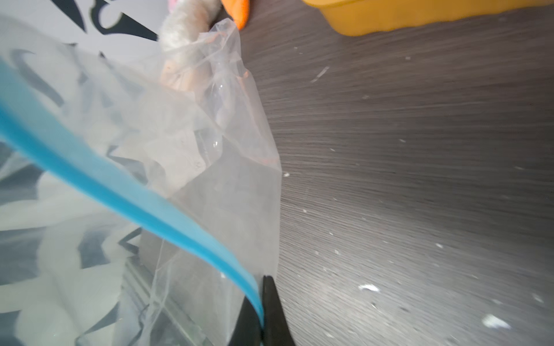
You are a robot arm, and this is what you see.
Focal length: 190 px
In this picture, how far from the camera is point 307,331, in mm? Answer in JSON. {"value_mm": 206}
What's the distance between point 307,331 and point 274,60, in mm? Answer in JSON. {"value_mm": 304}
what is distance of point 320,28 to the camera
Give it in mm. Answer in JSON. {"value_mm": 223}
Point 303,332 nearer to the lens than point 274,60? Answer in JSON. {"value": true}
distance from point 320,28 to point 405,48, in mm? Answer in JSON. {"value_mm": 96}
Along the camera's viewing axis, how much farther is point 405,48 than point 460,244, in mm? Answer in JSON. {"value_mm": 30}
